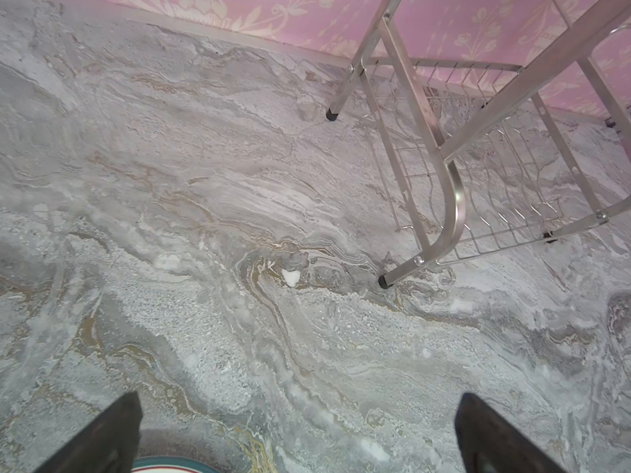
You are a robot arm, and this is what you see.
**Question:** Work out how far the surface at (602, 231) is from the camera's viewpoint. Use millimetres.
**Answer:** around 585 millimetres

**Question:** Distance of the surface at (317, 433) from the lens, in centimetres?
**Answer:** around 32 centimetres

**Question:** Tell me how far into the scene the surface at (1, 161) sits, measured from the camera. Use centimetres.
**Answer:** around 30 centimetres

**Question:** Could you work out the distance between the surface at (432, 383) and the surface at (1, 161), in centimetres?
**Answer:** around 49 centimetres

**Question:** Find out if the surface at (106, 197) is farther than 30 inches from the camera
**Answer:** nope

